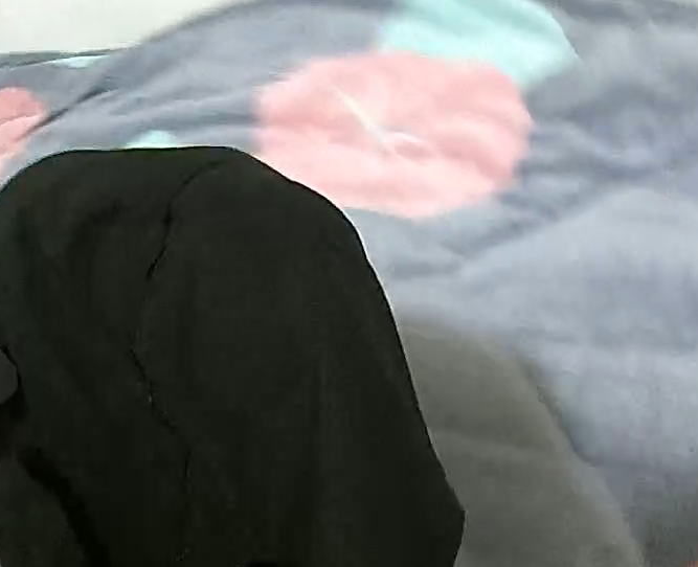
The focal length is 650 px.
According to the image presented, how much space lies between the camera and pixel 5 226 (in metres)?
0.17

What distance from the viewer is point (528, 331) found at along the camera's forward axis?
0.31 m

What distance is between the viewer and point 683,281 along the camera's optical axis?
0.29 metres

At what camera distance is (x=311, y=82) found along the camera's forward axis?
505 mm

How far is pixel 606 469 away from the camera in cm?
25.0

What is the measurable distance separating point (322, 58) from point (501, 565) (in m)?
0.42

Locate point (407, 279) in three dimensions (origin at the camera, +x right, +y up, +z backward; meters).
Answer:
(0.032, 0.002, -0.360)

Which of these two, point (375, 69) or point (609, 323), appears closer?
point (609, 323)

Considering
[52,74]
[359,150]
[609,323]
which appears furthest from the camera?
[52,74]

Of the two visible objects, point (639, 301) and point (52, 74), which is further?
point (52, 74)

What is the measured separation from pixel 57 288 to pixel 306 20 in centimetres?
47.5

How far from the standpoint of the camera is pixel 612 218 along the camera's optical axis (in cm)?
33.9

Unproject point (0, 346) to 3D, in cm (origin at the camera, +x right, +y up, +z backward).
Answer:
(-10.1, -1.4, -16.9)

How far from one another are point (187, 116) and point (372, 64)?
0.17m

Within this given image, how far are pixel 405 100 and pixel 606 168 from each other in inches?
6.14

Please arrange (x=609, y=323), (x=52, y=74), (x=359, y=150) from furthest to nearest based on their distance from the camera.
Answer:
(x=52, y=74) → (x=359, y=150) → (x=609, y=323)

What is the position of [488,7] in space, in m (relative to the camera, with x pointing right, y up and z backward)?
(0.110, 0.228, -0.488)

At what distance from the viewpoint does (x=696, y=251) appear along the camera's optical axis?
0.30 metres

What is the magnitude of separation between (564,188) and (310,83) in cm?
23.1

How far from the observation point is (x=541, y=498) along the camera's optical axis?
0.821ft

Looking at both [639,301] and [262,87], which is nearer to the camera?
[639,301]

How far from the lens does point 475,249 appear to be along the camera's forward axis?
362 millimetres

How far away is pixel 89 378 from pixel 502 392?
0.648 feet
